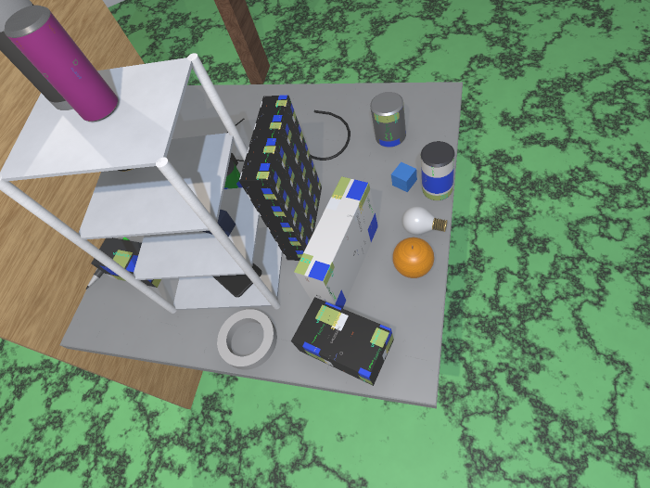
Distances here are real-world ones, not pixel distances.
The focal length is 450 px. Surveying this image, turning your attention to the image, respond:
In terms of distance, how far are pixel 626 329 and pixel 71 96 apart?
5.610 ft

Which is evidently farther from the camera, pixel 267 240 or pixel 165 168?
pixel 267 240

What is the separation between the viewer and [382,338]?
2.559 feet

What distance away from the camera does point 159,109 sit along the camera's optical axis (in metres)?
0.588

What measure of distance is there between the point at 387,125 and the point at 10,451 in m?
1.870

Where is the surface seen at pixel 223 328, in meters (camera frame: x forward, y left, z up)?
(0.898, 0.198, -0.166)

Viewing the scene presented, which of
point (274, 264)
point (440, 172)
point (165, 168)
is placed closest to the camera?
point (165, 168)

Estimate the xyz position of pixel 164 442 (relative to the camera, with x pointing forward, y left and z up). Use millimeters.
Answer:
(1666, 580, -716)

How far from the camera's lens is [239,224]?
33.49 inches

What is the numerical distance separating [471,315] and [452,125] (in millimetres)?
838

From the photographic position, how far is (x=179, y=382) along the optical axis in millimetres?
1621

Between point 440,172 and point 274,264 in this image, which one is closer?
point 440,172

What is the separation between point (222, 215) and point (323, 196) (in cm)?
29.6

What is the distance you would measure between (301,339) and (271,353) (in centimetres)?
9.7

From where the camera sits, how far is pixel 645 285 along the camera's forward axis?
157.0cm

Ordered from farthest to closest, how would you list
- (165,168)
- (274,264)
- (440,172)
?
(274,264)
(440,172)
(165,168)

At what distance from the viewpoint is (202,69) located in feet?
2.113

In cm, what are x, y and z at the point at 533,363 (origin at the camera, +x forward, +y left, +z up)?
(152.5, -71.3, -40.7)

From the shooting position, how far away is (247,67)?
2448 mm

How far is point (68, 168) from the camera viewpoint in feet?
1.863

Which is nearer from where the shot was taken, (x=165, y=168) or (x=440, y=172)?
(x=165, y=168)

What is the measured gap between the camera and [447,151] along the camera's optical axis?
2.868 ft

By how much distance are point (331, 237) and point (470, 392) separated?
1.017m
